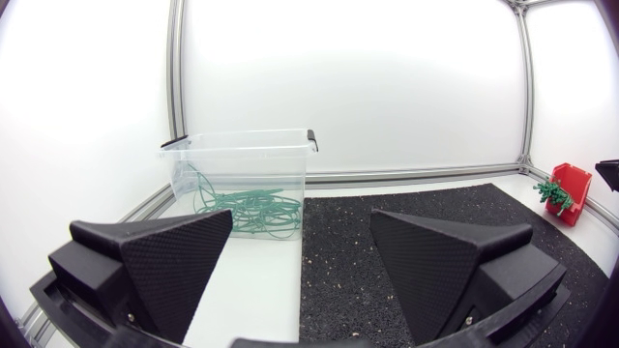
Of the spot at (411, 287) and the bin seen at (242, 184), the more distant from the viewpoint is the bin seen at (242, 184).
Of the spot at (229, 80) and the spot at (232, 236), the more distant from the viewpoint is the spot at (229, 80).
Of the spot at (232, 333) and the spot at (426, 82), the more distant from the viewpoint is the spot at (426, 82).
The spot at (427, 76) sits 55.5cm from the camera.
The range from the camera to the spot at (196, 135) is 48.4cm.
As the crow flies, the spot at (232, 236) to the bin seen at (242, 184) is 11.6cm.
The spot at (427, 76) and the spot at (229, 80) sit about 59.2cm from each other.
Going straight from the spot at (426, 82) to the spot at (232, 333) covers 73.4cm.
